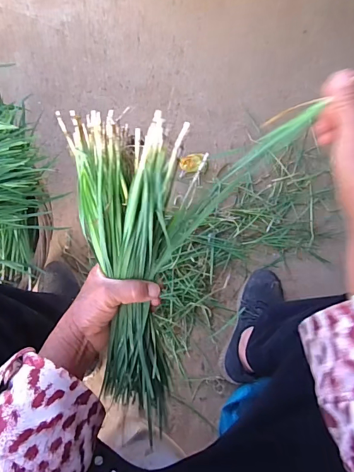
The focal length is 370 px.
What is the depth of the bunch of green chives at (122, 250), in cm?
39.7
